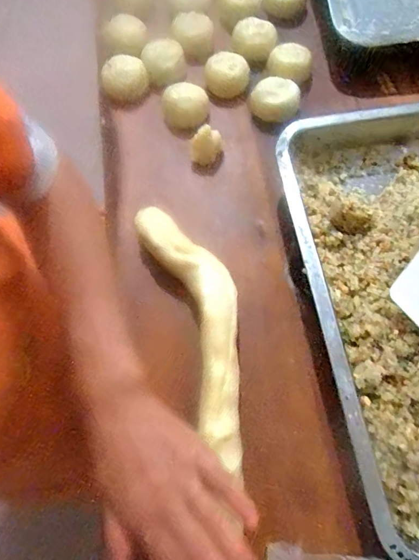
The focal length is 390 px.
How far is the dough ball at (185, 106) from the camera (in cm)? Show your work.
Edge pixels: (185, 81), (185, 131)
Actual span: about 5.7 cm
Apparent span = 131 - 81 = 50 px
Distance = focal length * actual span / apparent span = 390 * 5.7 / 50 = 44.5 cm
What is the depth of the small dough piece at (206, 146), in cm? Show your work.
Edge pixels: (206, 124), (206, 168)
Actual span: about 4.8 cm
Apparent span = 168 - 124 = 44 px
Distance = focal length * actual span / apparent span = 390 * 4.8 / 44 = 42.5 cm
